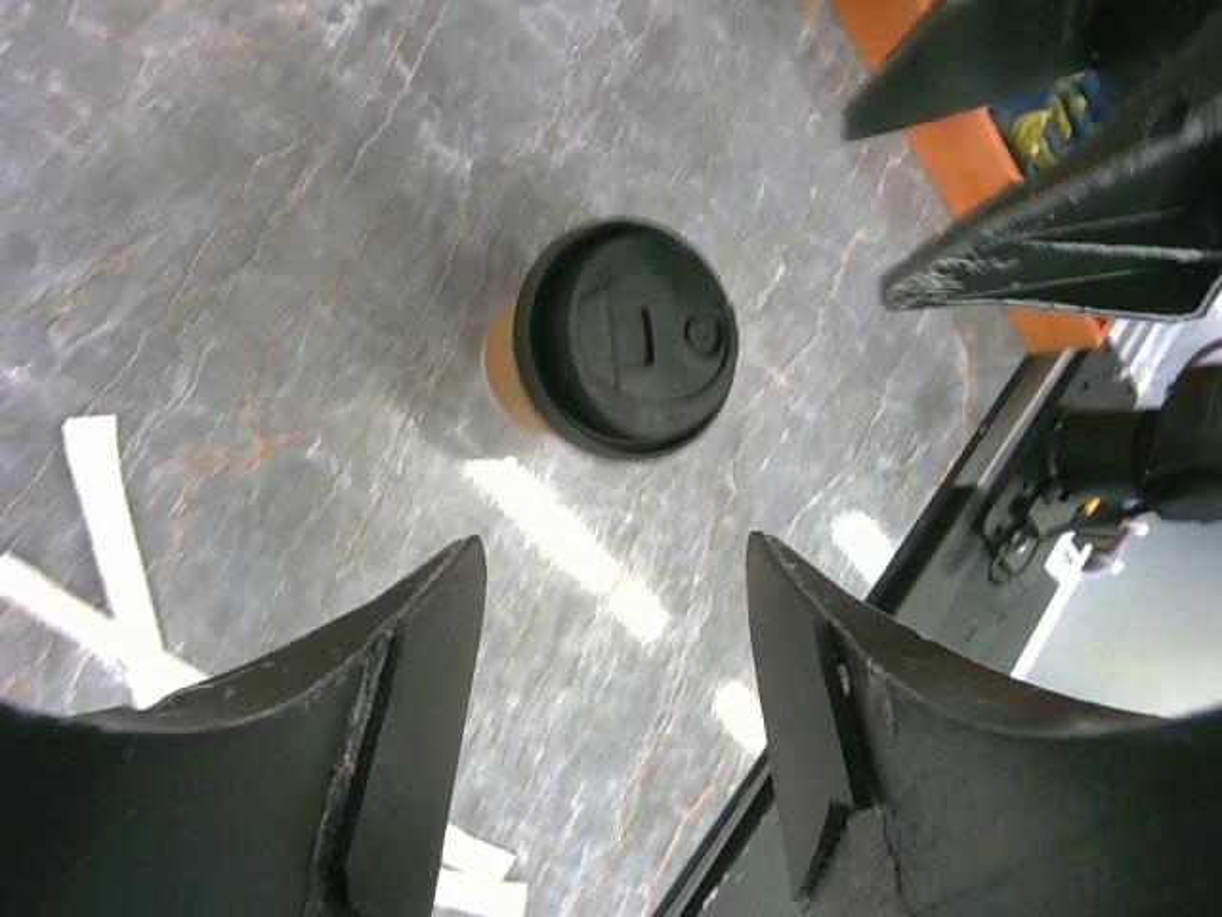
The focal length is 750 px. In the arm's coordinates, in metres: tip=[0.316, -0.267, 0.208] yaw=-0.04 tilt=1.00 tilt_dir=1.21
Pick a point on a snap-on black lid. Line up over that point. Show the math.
Snap-on black lid: at (625, 333)
Going straight down, the gripper lands at: (418, 523)
Offset right in the image ≈ 0.049 m
Offset up in the image ≈ 0.068 m
Image right, in the arm's axes = (cos(yaw), sin(yaw)) = (cos(-0.04), sin(-0.04)) = (0.999, -0.040)
Image up, in the arm's axes = (-sin(yaw), cos(yaw)) = (0.040, 0.999)
Move = offset right × image right + offset up × image up = 0.049 × (0.999, -0.040) + 0.068 × (0.040, 0.999) = (0.052, 0.066) m
Goal = tip + move = (0.316, -0.267) + (0.052, 0.066) = (0.368, -0.201) m
Length of the move = √(0.052² + 0.066²) = 0.084 m
Lined up to begin with (within 0.02 m)? 0.084 ≥ 0.02, so no
